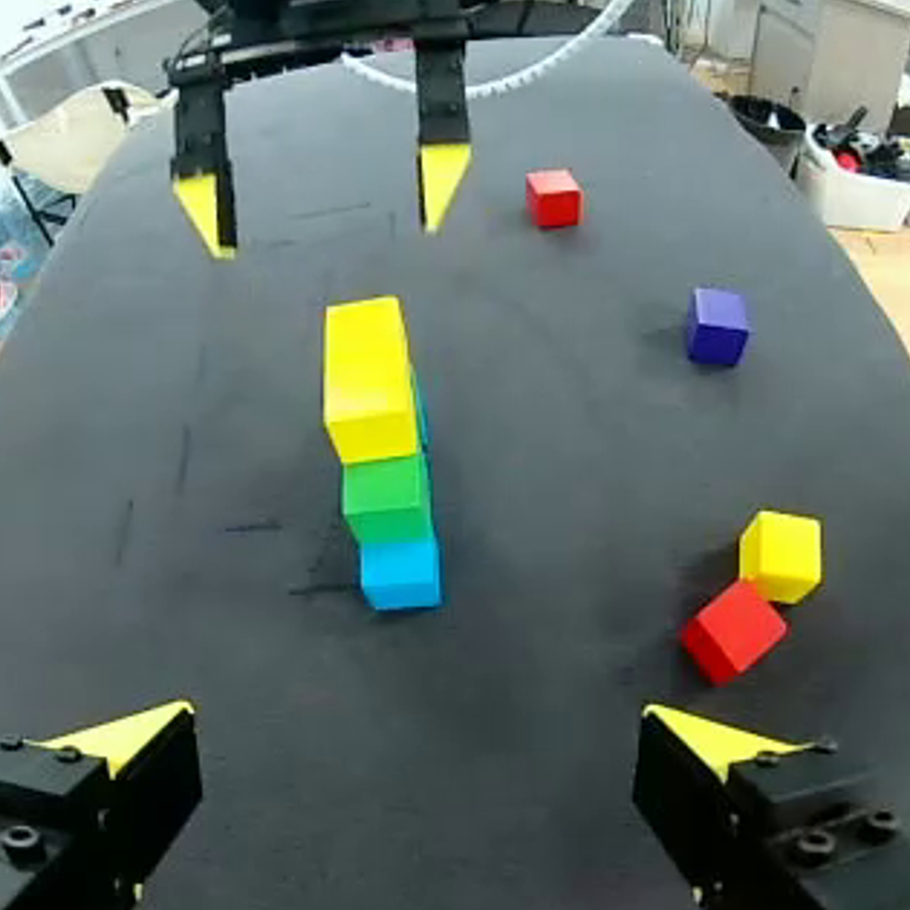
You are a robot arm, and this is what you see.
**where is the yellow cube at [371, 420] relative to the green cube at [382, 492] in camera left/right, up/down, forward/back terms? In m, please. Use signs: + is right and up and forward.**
-0.004, 0.026, -0.013

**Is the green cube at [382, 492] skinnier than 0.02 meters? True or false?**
false

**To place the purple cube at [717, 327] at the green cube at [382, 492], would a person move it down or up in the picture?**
down

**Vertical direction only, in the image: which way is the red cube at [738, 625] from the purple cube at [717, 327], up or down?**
down

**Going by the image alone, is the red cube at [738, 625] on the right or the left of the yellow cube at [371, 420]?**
right

